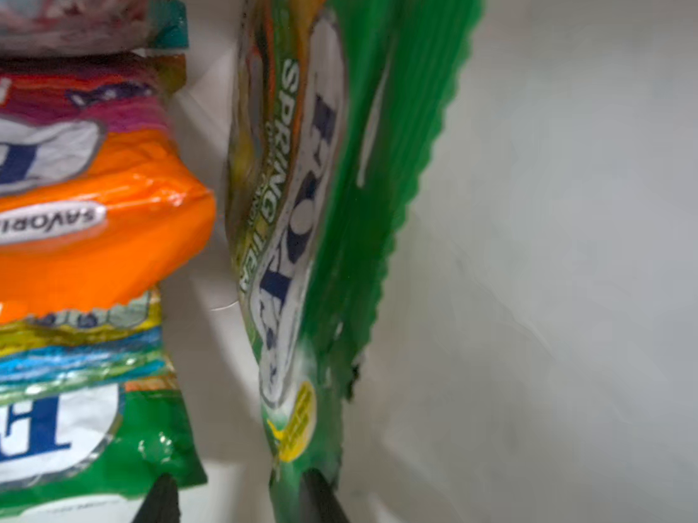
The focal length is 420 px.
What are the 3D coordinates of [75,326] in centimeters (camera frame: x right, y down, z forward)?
(-6.1, 1.4, 8.3)

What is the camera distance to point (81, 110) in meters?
0.085

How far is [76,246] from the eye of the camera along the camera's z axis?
0.250 feet

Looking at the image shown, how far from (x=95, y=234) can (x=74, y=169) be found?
1.3 centimetres

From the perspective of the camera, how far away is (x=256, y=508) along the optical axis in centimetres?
14.0

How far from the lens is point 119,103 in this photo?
0.090m

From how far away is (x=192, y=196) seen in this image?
87 millimetres

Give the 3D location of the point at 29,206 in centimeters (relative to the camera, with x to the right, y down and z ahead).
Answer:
(-6.2, -1.0, 7.0)

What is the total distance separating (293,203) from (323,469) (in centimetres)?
5.9

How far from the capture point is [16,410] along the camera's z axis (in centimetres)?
7.8

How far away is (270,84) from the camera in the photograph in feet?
0.378

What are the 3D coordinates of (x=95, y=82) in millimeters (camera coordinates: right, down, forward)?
(-62, -42, 92)

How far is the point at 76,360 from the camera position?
0.084m

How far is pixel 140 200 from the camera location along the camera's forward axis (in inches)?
3.21
